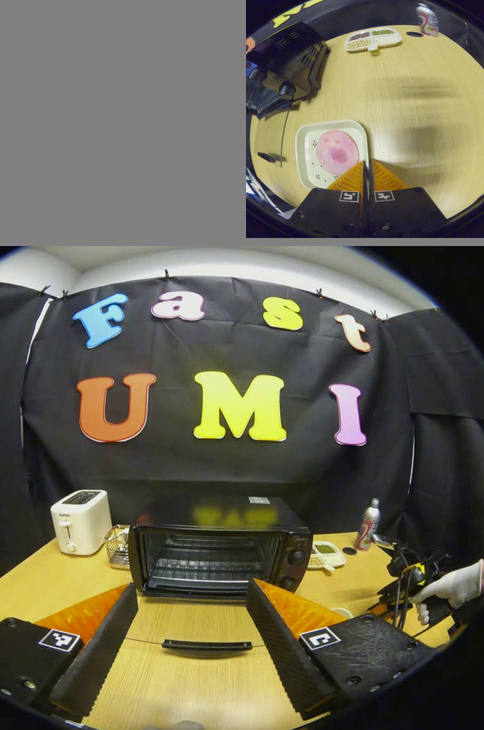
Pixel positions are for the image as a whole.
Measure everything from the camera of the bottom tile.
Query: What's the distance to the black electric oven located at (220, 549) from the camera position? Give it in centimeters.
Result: Maybe 54.4 centimeters.
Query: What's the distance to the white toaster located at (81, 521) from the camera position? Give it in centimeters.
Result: Maybe 44.7 centimeters.
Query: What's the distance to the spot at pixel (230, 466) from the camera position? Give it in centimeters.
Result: Maybe 78.8 centimeters.
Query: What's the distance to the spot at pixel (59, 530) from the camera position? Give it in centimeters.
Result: Maybe 42.8 centimeters.
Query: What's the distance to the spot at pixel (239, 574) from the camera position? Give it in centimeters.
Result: Maybe 45.0 centimeters.
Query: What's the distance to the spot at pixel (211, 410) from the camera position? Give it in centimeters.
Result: Maybe 74.4 centimeters.
